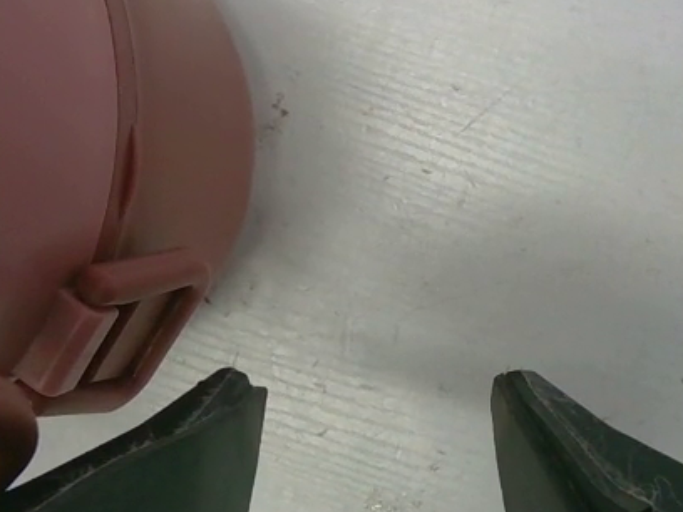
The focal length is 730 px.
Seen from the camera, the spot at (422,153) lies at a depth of 22 cm.
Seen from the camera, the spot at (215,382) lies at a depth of 13 cm.
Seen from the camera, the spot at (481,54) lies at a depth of 21 cm.
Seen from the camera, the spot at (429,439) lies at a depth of 22 cm.
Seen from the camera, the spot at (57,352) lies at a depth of 12 cm.
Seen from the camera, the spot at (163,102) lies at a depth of 15 cm.
